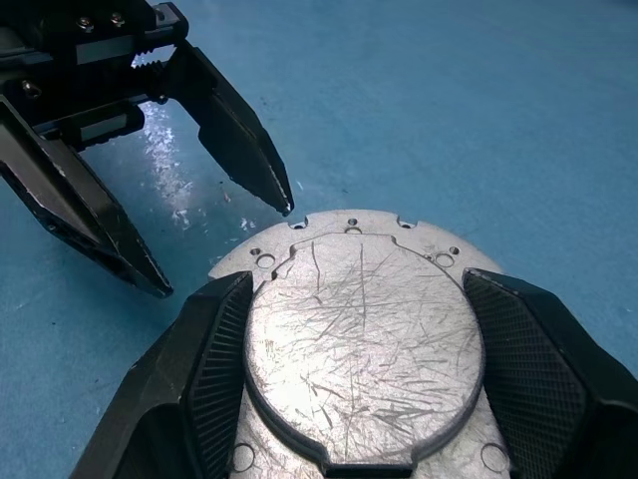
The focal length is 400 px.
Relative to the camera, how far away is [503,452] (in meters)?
0.08

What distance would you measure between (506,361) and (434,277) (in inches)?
1.06

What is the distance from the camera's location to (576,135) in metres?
0.26

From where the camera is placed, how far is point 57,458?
0.12m

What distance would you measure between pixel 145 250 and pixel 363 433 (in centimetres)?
7.7

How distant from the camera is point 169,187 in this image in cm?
20.1

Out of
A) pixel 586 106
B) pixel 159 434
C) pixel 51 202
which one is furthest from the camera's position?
pixel 586 106

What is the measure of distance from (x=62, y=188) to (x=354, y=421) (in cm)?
9.6

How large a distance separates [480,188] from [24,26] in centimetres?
20.4

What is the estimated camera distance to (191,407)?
6.3 centimetres

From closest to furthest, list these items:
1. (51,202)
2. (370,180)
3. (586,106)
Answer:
(51,202)
(370,180)
(586,106)

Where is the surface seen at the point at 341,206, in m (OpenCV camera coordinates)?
(0.014, -0.017, 0.201)

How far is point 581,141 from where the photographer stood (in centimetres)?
25.2

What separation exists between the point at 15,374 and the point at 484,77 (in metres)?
0.33

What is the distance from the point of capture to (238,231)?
0.595ft

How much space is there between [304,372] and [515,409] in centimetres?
4.1

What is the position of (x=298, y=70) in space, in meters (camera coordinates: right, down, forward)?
(-0.012, -0.128, 0.297)

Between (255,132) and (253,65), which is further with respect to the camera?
(253,65)

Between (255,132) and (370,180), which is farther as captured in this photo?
(370,180)

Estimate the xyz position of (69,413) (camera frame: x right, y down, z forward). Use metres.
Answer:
(-0.080, 0.057, 0.128)

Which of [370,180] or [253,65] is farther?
[253,65]

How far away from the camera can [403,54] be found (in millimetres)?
321

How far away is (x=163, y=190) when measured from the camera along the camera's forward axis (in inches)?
7.87
